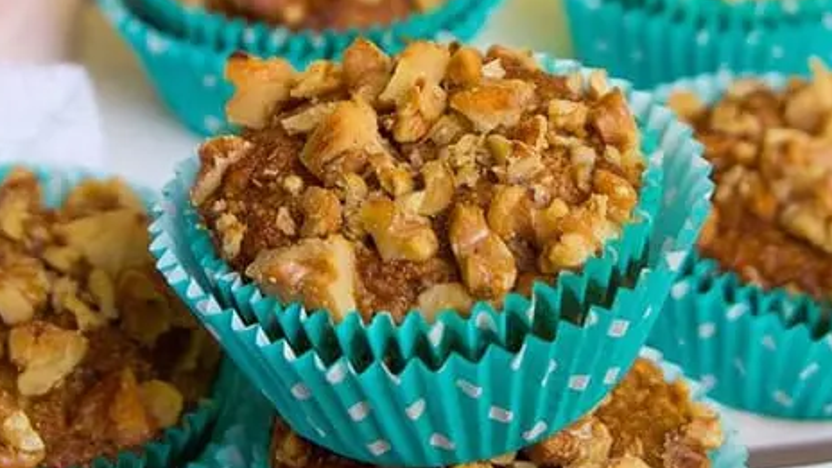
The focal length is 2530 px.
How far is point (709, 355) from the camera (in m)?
0.412
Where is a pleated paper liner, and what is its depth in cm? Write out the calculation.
Position in the image: (519, 314)
Edges: (217, 303), (707, 212)
Size in pixels = √((707 - 217)² + (303 - 212)²) = 498 px
True size ≈ 6.8 cm
Depth = focal length × true size / size in pixels = 2530 × 6.8 / 498 = 34.5 cm
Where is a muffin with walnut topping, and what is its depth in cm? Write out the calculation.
Position in the image: (433, 241)
Edges: (158, 246), (696, 225)
Size in pixels = √((696 - 158)² + (246 - 225)²) = 538 px
True size ≈ 7.4 cm
Depth = focal length × true size / size in pixels = 2530 × 7.4 / 538 = 34.8 cm
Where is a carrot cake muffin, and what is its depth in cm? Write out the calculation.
Position in the image: (416, 178)
Edges: (190, 192), (642, 164)
Size in pixels = √((642 - 190)² + (192 - 164)²) = 453 px
True size ≈ 6.2 cm
Depth = focal length × true size / size in pixels = 2530 × 6.2 / 453 = 34.6 cm
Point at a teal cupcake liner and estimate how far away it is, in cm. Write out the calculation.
Position in the image: (452, 352)
Edges: (242, 368), (662, 298)
Size in pixels = √((662 - 242)² + (368 - 298)²) = 426 px
True size ≈ 5.8 cm
Depth = focal length × true size / size in pixels = 2530 × 5.8 / 426 = 34.4 cm
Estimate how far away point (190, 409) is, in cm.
38.3
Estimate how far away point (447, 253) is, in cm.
34.2
